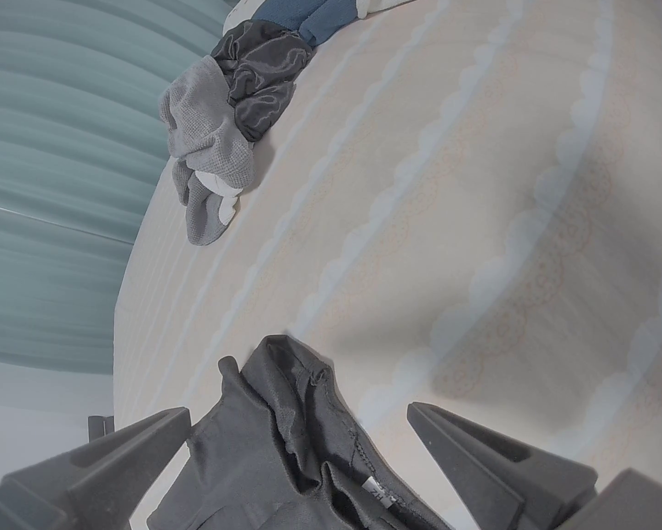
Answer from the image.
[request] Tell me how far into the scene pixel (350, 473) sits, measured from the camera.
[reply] It's 0.107 m away.
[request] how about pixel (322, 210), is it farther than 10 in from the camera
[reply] No
